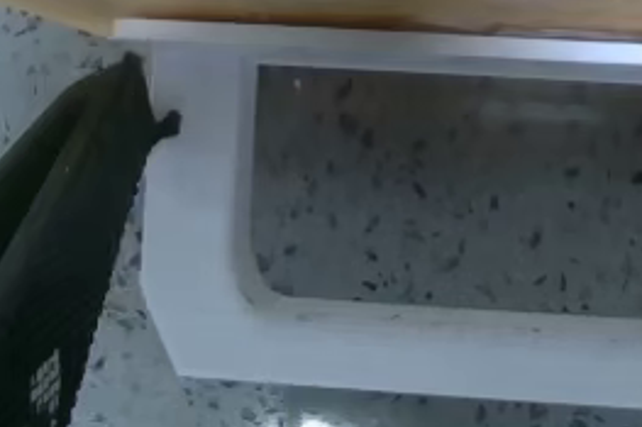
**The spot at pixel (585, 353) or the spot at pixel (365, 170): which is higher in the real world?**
spot at pixel (585, 353)

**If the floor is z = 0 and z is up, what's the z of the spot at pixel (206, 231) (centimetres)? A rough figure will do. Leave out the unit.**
3

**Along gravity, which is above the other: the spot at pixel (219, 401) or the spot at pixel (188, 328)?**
spot at pixel (188, 328)

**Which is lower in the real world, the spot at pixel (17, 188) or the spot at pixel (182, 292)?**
spot at pixel (182, 292)

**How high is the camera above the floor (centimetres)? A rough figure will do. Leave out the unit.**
16

